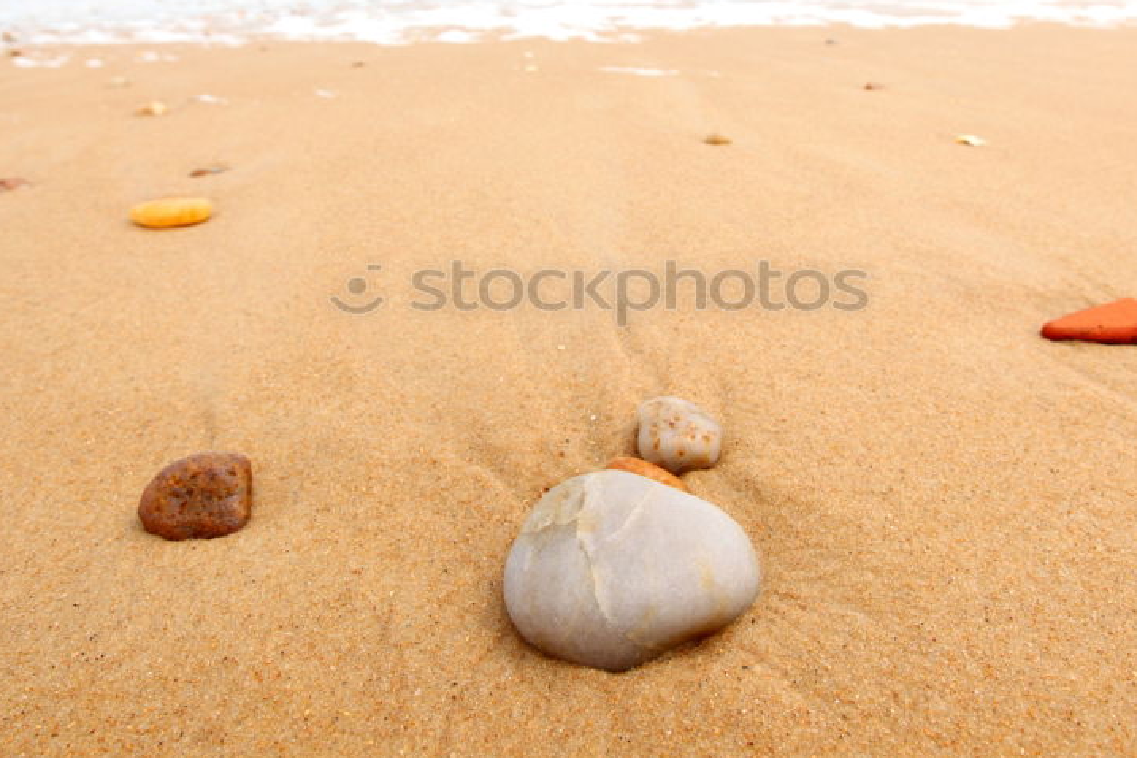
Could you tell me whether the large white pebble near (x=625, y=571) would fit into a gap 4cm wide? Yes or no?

no

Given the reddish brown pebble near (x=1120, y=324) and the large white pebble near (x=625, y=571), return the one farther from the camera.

The more distant is the reddish brown pebble.

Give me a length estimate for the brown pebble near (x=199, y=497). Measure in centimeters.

It's about 4.1cm long.

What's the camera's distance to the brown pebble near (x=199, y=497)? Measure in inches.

Maybe 14.3in.

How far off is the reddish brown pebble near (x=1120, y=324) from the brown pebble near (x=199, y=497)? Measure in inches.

It's about 15.0in.

